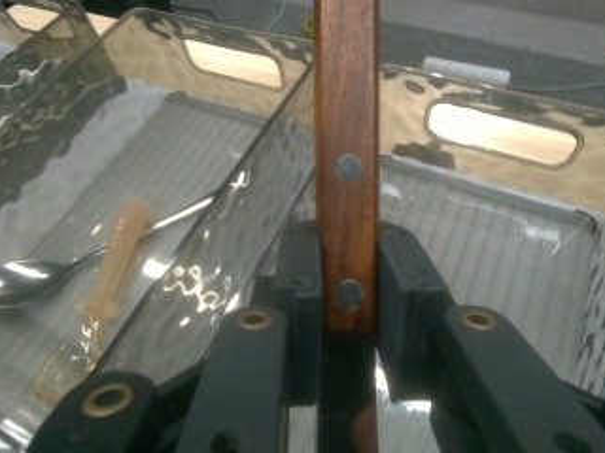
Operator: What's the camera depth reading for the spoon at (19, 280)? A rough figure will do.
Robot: It's roughly 251 mm from the lens.
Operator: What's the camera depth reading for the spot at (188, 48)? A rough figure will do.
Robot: It's roughly 307 mm from the lens.
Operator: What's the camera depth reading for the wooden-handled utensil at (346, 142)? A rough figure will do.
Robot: It's roughly 87 mm from the lens.
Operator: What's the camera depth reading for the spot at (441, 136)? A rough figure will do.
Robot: It's roughly 261 mm from the lens.
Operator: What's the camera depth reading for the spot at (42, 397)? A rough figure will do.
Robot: It's roughly 231 mm from the lens.
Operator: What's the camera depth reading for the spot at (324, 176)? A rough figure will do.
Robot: It's roughly 88 mm from the lens.
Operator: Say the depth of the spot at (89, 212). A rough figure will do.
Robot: Somewhere near 298 mm.
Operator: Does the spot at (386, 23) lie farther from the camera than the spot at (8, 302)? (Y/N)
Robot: Y.
